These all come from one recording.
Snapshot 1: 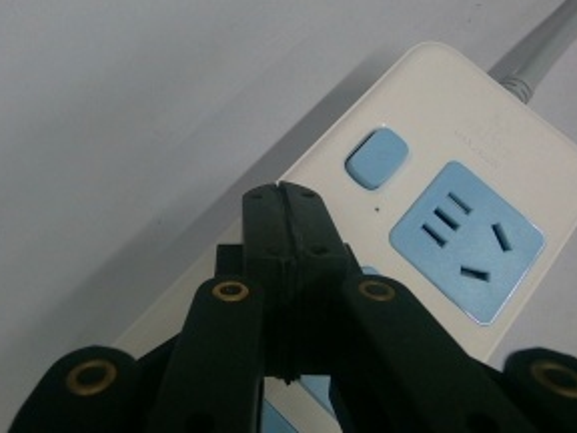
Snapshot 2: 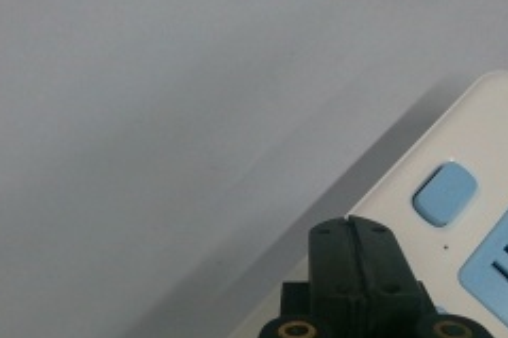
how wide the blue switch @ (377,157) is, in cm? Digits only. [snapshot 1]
1.2
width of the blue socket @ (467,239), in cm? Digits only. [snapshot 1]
3.4
